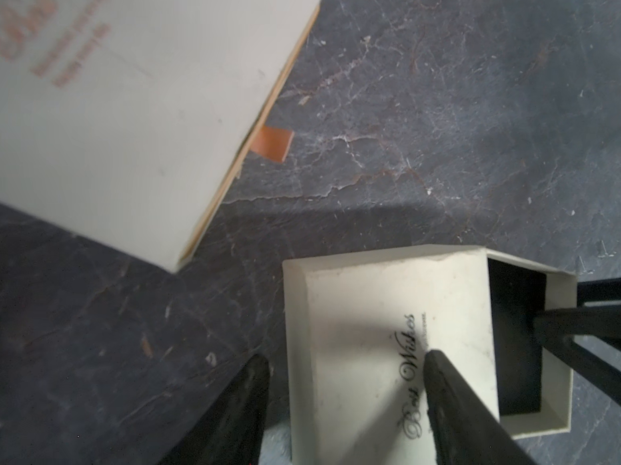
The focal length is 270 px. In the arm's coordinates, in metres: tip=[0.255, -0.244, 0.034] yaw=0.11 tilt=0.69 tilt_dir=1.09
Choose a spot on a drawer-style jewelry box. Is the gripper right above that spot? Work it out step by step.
Drawer-style jewelry box: pixel (372, 338)
Where the gripper would land: (344, 369)
Offset right in the picture ≈ 0.004 m
Offset up in the picture ≈ 0.013 m
Picture right, in the arm's axes = (cos(yaw), sin(yaw)) = (cos(0.11), sin(0.11)) = (0.994, 0.110)
Picture up, in the arm's axes = (-sin(yaw), cos(yaw)) = (-0.110, 0.994)
Move = offset right × picture right + offset up × picture up = 0.004 × (0.994, 0.110) + 0.013 × (-0.110, 0.994) = (0.003, 0.013) m
Goal = tip + move = (0.255, -0.244) + (0.003, 0.013) = (0.258, -0.231) m
Length of the move = √(0.003² + 0.013²) = 0.013 m
Lined up (within 0.02 m)? 0.013 < 0.02, so yes
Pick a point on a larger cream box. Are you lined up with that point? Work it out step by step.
Larger cream box: pixel (102, 110)
Where the gripper would land: (344, 369)
Offset right in the picture ≈ -0.068 m
Offset up in the picture ≈ 0.071 m
Picture right, in the arm's axes = (cos(yaw), sin(yaw)) = (cos(0.11), sin(0.11)) = (0.994, 0.110)
Picture up, in the arm's axes = (-sin(yaw), cos(yaw)) = (-0.110, 0.994)
Move = offset right × picture right + offset up × picture up = -0.068 × (0.994, 0.110) + 0.071 × (-0.110, 0.994) = (-0.075, 0.063) m
Goal = tip + move = (0.255, -0.244) + (-0.075, 0.063) = (0.180, -0.181) m
Length of the move = √((-0.075)² + 0.063²) = 0.098 m
Lined up (within 0.02 m)? 0.098 ≥ 0.02, so no
